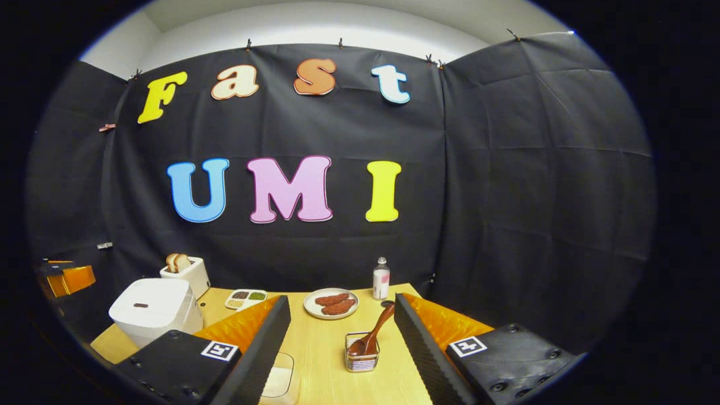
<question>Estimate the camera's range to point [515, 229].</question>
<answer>28.5 in.</answer>
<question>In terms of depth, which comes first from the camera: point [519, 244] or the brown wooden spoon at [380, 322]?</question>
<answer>The brown wooden spoon at [380, 322].</answer>
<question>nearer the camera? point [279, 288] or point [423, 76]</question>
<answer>Point [279, 288].</answer>
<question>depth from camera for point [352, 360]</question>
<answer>13.8 in.</answer>
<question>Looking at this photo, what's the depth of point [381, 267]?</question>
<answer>30.2 in.</answer>
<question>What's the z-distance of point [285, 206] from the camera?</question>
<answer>34.1 in.</answer>
